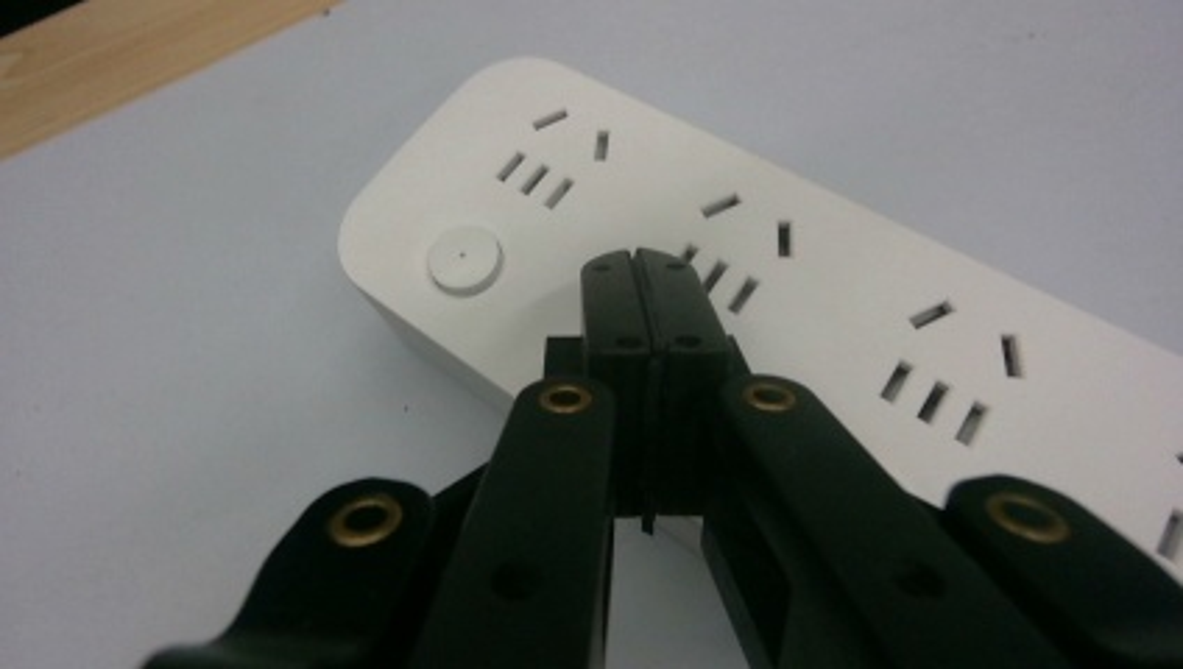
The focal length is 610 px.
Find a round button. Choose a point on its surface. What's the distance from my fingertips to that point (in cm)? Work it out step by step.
Where the fingertips would meet: at (618, 308), depth ≈ 10.8 cm
Round button: at (467, 249), depth ≈ 11.8 cm
Forward = object depth - fingertip depth = 11.8 - 10.8 = 1.0 cm
Right of the fingertips ≈ -2.9 cm
Down from the fingertips ≈ -1.2 cm
Distance = sqrt(forward^2 + right^2 + down^2) = sqrt(1.0^2 + (-2.9)^2 + (-1.2)^2) = 3.3 cm
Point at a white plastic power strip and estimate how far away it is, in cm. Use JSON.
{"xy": [980, 383], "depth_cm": 9.9}
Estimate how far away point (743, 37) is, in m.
0.175
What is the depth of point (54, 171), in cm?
18.5
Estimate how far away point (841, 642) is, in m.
0.051
